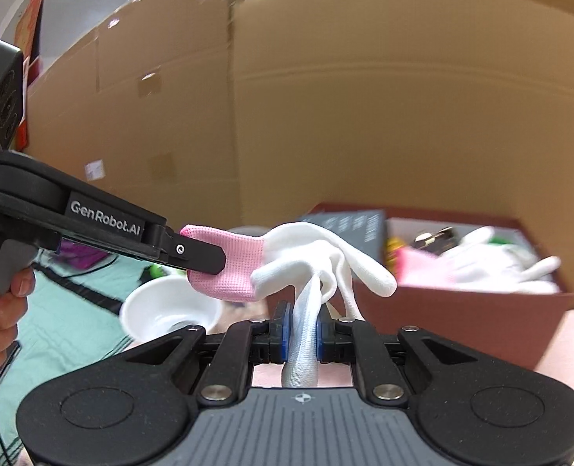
- How far into the scene is the spot at pixel [298, 428], counting from the camera (cm)? Roughly is fine.
= 5
- Please tell me the depth of the spot at pixel [443, 73] as seen from the camera. [cm] Roughly is fine.
= 27
- Distance of the spot at pixel [511, 231] from the lens (cm)? Roughly is fine.
= 27
- Find the distance between the spot at pixel [135, 54] and the camera. [cm] Roughly is fine.
= 41
- Camera-to-spot at pixel [551, 178] range (cm)? Roughly is fine.
= 25
- the spot at pixel [237, 67] vs the spot at pixel [451, 292], which is further away
= spot at pixel [237, 67]
